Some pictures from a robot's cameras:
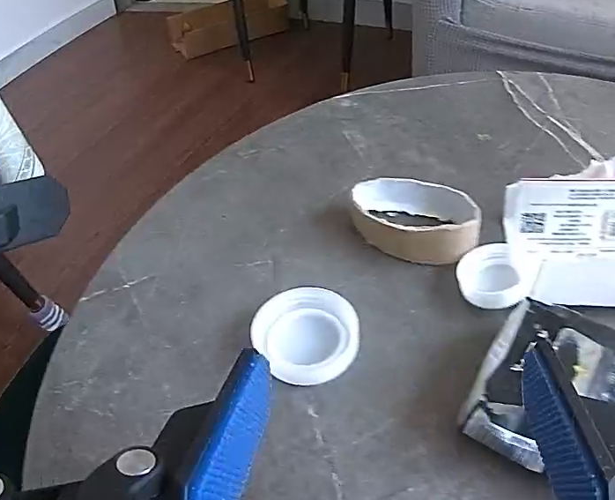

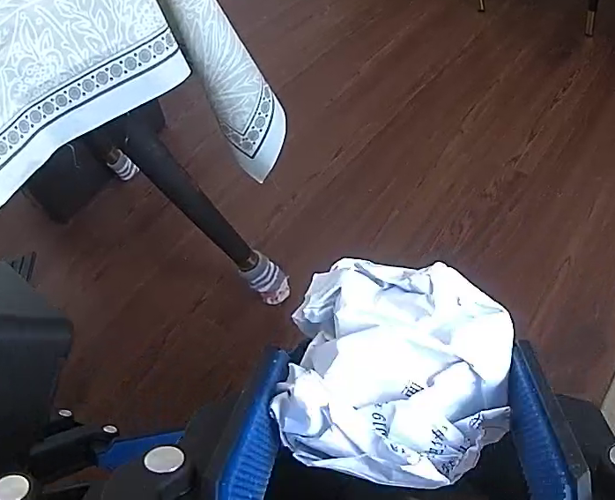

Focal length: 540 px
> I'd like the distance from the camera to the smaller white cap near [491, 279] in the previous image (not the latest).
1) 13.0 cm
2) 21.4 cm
2) 21.4 cm
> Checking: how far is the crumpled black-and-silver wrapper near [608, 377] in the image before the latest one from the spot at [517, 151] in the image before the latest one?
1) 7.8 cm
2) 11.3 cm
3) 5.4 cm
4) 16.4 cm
4) 16.4 cm
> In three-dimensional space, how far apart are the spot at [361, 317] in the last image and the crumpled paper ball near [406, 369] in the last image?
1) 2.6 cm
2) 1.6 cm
2) 1.6 cm
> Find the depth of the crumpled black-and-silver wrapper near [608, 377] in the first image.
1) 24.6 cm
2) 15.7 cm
2) 15.7 cm
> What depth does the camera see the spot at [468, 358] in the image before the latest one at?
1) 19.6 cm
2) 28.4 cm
1) 19.6 cm
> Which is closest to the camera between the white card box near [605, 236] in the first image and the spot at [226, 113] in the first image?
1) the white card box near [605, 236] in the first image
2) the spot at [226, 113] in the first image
1) the white card box near [605, 236] in the first image
